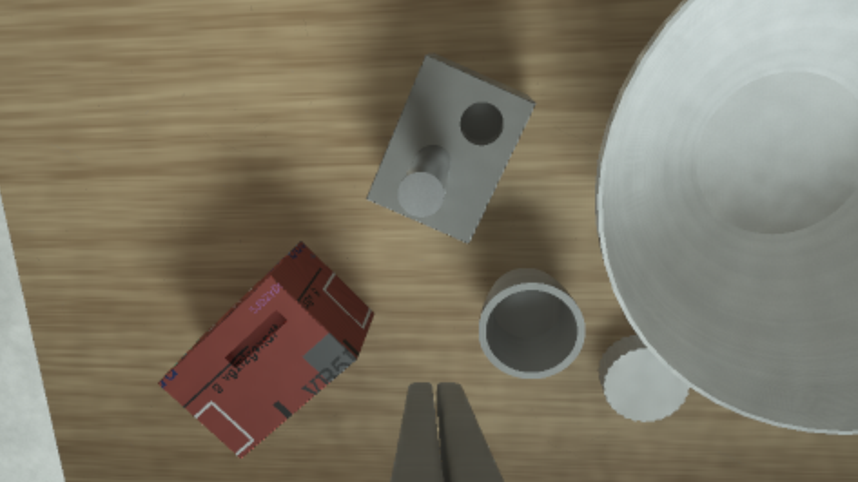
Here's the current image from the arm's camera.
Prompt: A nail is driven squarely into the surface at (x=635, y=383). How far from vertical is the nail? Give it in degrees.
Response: Approx. 0 degrees.

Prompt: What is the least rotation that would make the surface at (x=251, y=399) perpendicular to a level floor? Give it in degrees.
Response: Approx. 90 degrees.

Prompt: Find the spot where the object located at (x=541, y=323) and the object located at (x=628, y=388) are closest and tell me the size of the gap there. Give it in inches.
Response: Approx. 1.1 inches.

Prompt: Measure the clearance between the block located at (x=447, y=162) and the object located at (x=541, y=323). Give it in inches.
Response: Approx. 1.3 inches.

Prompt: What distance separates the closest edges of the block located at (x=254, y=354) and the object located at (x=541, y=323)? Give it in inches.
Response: Approx. 2.4 inches.

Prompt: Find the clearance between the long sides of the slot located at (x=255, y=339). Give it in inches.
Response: Approx. 0.3 inches.

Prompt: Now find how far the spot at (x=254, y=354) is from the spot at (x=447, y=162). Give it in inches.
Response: Approx. 5.6 inches.

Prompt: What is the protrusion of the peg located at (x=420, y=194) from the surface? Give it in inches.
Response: Approx. 2.5 inches.

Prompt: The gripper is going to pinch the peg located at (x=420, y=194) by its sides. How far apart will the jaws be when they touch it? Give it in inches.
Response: Approx. 0.6 inches.

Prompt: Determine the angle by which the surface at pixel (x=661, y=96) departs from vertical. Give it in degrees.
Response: Approx. 46 degrees.

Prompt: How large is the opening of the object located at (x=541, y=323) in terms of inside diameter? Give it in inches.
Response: Approx. 1.8 inches.

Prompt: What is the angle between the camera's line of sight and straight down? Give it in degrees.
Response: Approx. 18 degrees.

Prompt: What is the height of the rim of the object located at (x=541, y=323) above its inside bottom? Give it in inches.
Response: Approx. 1.2 inches.

